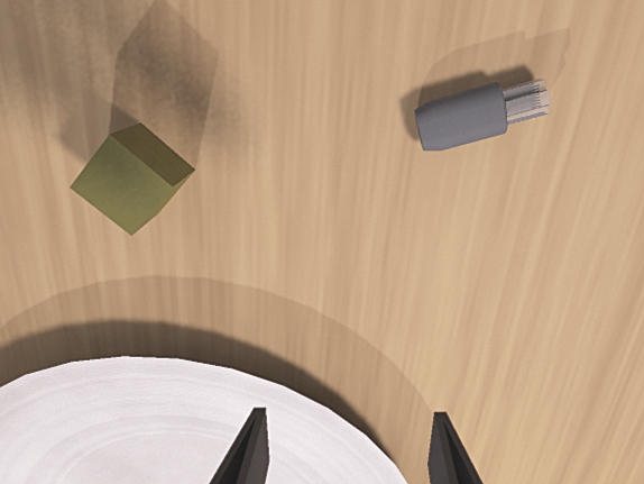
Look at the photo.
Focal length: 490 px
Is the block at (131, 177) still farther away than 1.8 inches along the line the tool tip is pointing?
yes
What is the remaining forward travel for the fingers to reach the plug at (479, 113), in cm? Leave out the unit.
9.4
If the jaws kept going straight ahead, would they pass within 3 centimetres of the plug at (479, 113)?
no
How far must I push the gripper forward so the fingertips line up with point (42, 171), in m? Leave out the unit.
0.107
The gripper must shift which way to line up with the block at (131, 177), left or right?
left
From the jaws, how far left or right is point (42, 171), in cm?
12.2 to the left
